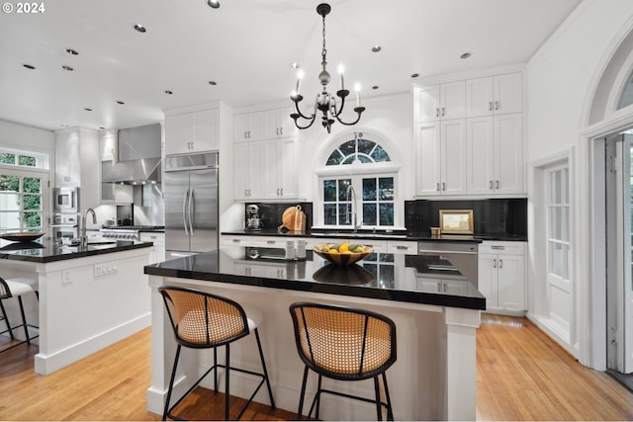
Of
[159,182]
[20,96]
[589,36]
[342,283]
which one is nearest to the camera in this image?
[342,283]

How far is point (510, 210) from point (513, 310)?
3.96 ft

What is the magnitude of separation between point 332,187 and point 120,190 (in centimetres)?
428

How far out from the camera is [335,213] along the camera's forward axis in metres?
4.37

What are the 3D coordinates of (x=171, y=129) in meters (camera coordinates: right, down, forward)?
(-2.32, -1.30, 4.46)

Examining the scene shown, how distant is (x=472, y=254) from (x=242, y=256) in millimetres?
2521

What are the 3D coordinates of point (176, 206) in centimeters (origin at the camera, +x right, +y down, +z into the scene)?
(-219, -8, 434)

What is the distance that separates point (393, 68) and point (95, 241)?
3.72m

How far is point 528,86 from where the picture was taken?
309 cm

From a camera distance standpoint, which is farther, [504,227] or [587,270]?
[504,227]

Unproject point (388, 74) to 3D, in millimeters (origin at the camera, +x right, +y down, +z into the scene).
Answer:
(869, -1654, 3367)

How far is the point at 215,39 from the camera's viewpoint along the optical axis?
2658mm

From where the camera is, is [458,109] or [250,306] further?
[458,109]

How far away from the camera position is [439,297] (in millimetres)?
1124

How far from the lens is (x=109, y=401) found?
179cm

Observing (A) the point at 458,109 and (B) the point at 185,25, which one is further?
(A) the point at 458,109

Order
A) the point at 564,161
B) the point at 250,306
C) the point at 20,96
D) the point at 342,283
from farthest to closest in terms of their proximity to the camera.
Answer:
the point at 20,96 > the point at 564,161 > the point at 250,306 > the point at 342,283

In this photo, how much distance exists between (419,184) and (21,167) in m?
6.79

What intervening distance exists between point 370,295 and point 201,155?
12.6 feet

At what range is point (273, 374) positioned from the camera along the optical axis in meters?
1.75

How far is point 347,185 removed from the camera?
4289 mm

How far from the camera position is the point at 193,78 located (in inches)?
136

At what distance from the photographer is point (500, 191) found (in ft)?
10.6
